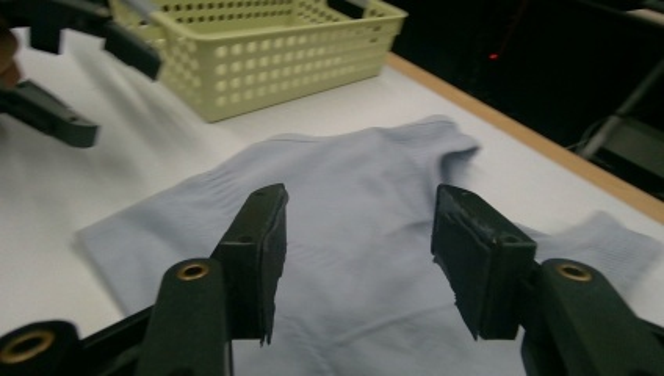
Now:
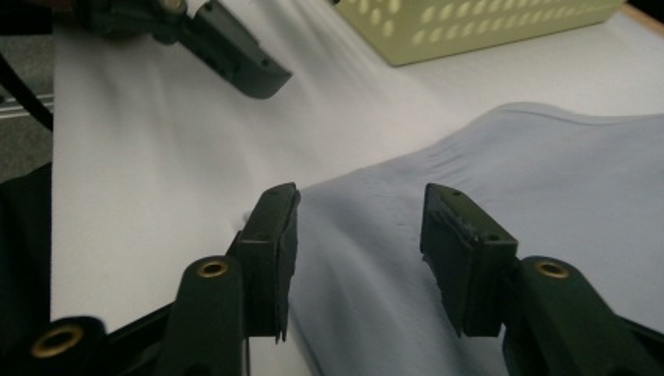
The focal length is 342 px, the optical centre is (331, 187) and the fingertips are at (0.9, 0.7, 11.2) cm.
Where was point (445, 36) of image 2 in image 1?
[244, 97]
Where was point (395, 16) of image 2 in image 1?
[200, 89]
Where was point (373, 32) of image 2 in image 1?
[192, 101]
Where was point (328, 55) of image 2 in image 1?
[157, 121]
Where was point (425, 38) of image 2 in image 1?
[227, 101]
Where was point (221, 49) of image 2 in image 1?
[35, 112]
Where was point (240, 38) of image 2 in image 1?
[49, 104]
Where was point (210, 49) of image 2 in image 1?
[28, 113]
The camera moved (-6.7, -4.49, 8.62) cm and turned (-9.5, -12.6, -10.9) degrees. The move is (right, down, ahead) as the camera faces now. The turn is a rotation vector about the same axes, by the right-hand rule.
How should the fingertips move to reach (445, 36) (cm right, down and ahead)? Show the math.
Match in image 1: (244, 97)
Lens distortion: small
With the camera's turn undone = (244, 97) rotated by (9.5, 12.6, 10.9) degrees = (342, 28)
Shift in x = 342 - 445 = -103 px
Pixels from centre = 342 - 331 = 11 px
Depth = (focal length * move right - pixels from centre * move ahead) / shift = (342 * (-6.7) - 11 * 8.62) / (-103) = (-2291.4 - 94.82) / (-103) = -2386.22 / (-103) = 23.2 cm
Right of the camera = (x - centre x) * depth / focal length = (445 - 331) * 23.2 / 342 = 7.7 cm
Down from the camera = (y - centre y) * depth / focal length = (36 - 187) * 23.2 / 342 = -10.2 cm
From the fingertips = (right, down, depth) - fingertips = (7.7, -10.2, 23.2) - (0.9, 0.7, 11.2) = (6.8, -10.9, 12.0) cm
Between the fingers? no
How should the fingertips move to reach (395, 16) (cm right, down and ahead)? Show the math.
Match in image 1: (200, 89)
Lens distortion: small
With the camera's turn undone = (200, 89) rotated by (9.5, 12.6, 10.9) degrees = (301, 14)
Shift in x = 301 - 395 = -94 px
Pixels from centre = 301 - 331 = -30 px
Depth = (focal length * move right - pixels from centre * move ahead) / shift = (342 * (-6.7) - (-30) * 8.62) / (-94) = (-2291.4 - (-258.6)) / (-94) = -2032.8 / (-94) = 21.6 cm
Right of the camera = (x - centre x) * depth / focal length = (395 - 331) * 21.6 / 342 = 4.0 cm
Down from the camera = (y - centre y) * depth / focal length = (16 - 187) * 21.6 / 342 = -10.8 cm
From the fingertips = (right, down, depth) - fingertips = (4.0, -10.8, 21.6) - (0.9, 0.7, 11.2) = (3.1, -11.5, 10.4) cm
Between the fingers? no
